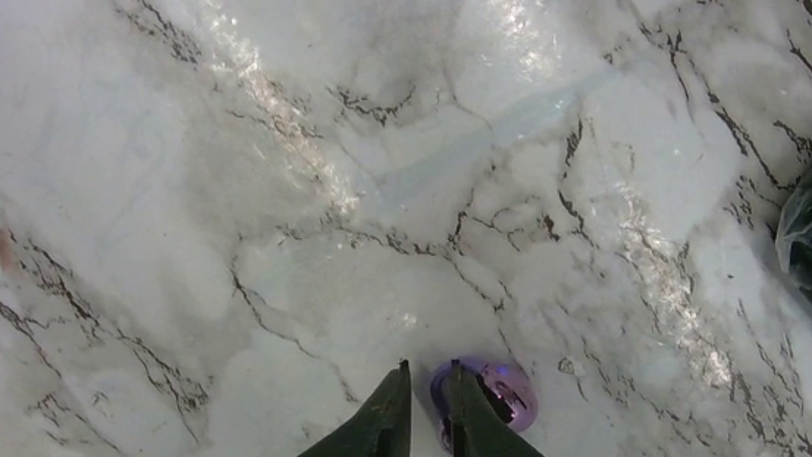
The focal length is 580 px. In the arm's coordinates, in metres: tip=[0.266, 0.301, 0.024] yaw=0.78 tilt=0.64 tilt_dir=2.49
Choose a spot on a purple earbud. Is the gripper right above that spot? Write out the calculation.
Purple earbud: at (505, 387)
Spot straight below the gripper: (434, 372)
Gap right in the image ≈ 0.020 m
Gap up in the image ≈ -0.001 m
Image right, in the arm's axes = (cos(yaw), sin(yaw)) = (cos(0.78), sin(0.78)) = (0.711, 0.703)
Image up, in the arm's axes = (-sin(yaw), cos(yaw)) = (-0.703, 0.711)
Move = gap right × image right + gap up × image up = 0.020 × (0.711, 0.703) + (-0.001) × (-0.703, 0.711) = (0.015, 0.013) m
Goal = tip + move = (0.266, 0.301) + (0.015, 0.013) = (0.281, 0.314) m
Distance to move = √(0.015² + 0.013²) = 0.01985 m
Lined up (within 0.02 m)? 0.01985 < 0.02, so yes
